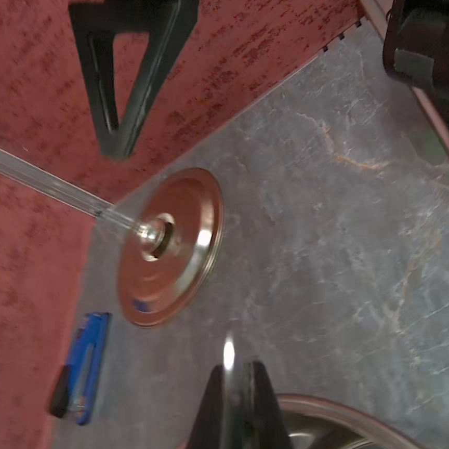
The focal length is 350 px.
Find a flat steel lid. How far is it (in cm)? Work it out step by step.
Pixel: (171, 250)
Edge pixels: (125, 318), (214, 178)
Span in pixels = √((214 - 125)² + (318 - 178)²) = 166 px
Real span ≈ 26.3 cm
Depth = focal length · real span / span in pixels = 350 · 26.3 / 166 = 55.5 cm
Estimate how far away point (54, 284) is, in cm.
74.2
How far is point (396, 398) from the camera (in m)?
0.297
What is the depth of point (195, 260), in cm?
52.6
